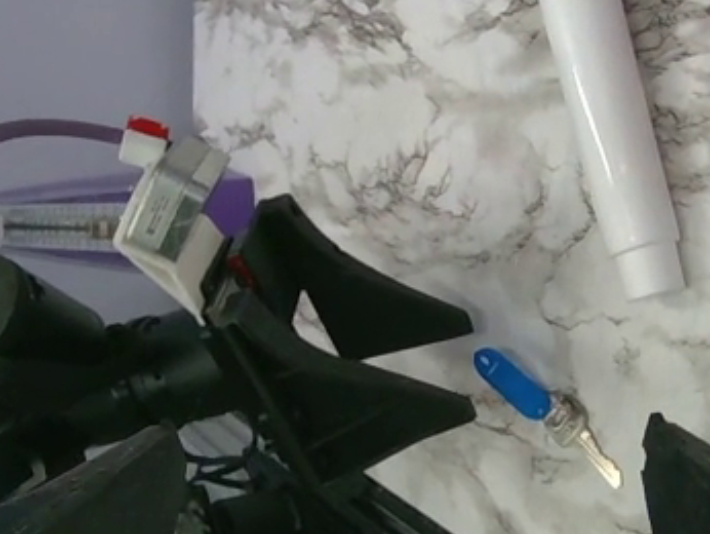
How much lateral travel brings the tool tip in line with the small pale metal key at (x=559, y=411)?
Should be 6.5cm right.
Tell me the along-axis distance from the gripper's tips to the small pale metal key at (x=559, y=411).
14.9cm from the fingertips.
